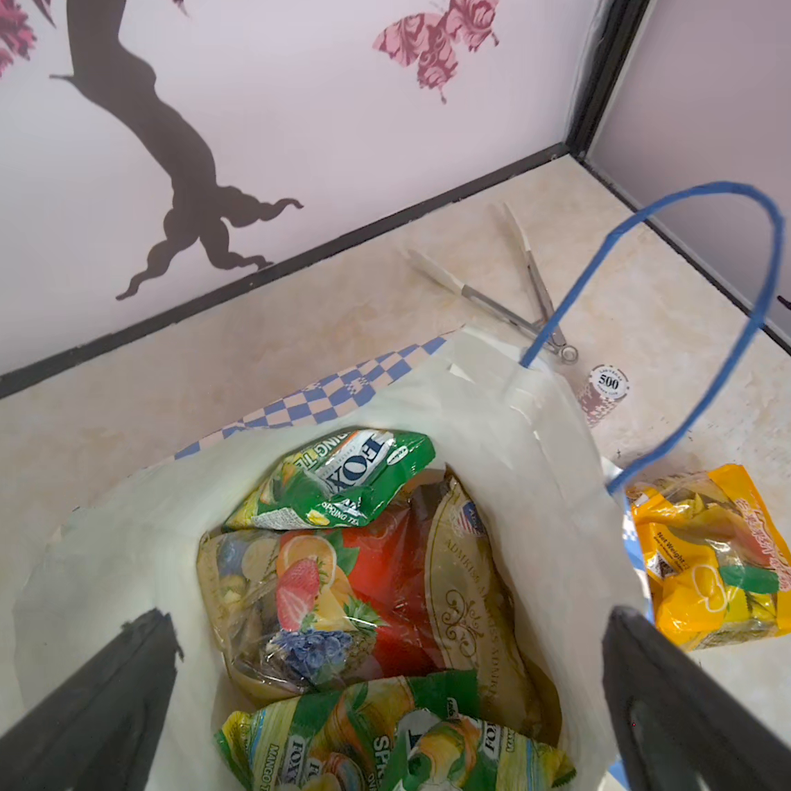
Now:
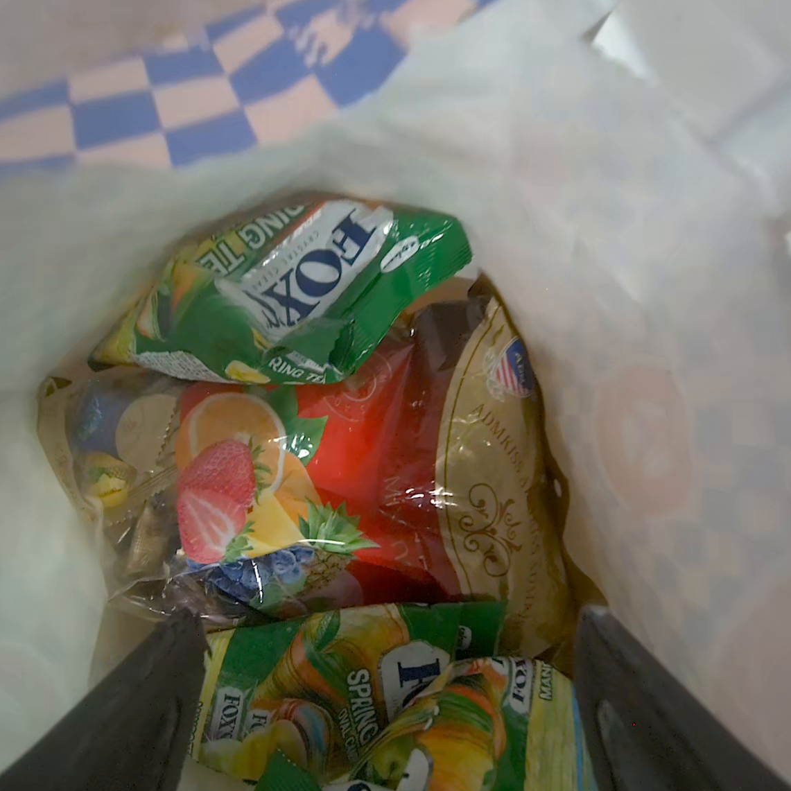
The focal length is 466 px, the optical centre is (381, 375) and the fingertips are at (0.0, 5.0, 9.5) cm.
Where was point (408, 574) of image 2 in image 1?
[411, 653]
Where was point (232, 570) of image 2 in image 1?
[301, 653]
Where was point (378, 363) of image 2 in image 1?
[389, 518]
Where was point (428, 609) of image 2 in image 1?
[425, 678]
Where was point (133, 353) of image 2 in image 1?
[254, 515]
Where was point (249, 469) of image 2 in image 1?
[316, 574]
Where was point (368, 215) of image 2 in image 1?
[380, 436]
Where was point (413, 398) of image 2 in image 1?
[410, 540]
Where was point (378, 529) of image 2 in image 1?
[390, 618]
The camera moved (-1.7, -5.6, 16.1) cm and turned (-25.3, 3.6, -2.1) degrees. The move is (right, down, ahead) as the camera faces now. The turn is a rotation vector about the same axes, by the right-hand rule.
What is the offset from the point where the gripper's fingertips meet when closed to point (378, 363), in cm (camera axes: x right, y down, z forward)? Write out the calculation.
In image 1: (389, 518)
Lens distortion: small, but non-square pixels can throw off triangulation
Estimated depth ≈ 20.8 cm
Right of the camera = (x - centre x) * depth / focal length = (378 - 381) * 20.8 / 466 = -0.1 cm
Down from the camera = (y - centre y) * depth / focal length = (363 - 375) * 20.8 / 466 = -0.5 cm
Offset = (right, down, depth) - fingertips = (-0.1, -0.5, 20.8) - (0.0, 5.0, 9.5) = (-0.1, -5.5, 11.3) cm
Would the fingertips close on that exact spot? no
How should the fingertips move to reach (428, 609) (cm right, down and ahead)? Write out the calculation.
In image 1: (425, 678)
Lens distortion: small
Without the rotation = (425, 678) rotated by (25.3, -3.6, 2.1) degrees = (385, 438)
Shift in y = 438 - 609 = -171 px
Pixels from centre = 438 - 375 = 63 px
Depth = (focal length * move down - pixels from centre * move ahead) / shift = (466 * (-5.6) - 63 * 16.1) / (-171) = (-2609.6 - 1014.3) / (-171) = -3623.9 / (-171) = 21.2 cm
Right of the camera ≈ 2.2 cm
Down from the camera ≈ 10.0 cm
Offset = (right, down, depth) - fingertips = (2.2, 10.0, 21.2) - (0.0, 5.0, 9.5) = (2.2, 5.0, 11.7) cm
Would the fingertips close on that exact spot? no
